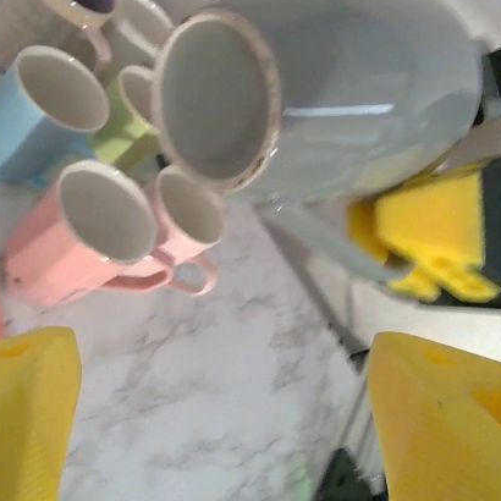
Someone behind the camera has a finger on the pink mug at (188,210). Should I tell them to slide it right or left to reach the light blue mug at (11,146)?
left
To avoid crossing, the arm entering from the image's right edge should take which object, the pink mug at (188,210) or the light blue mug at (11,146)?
the pink mug
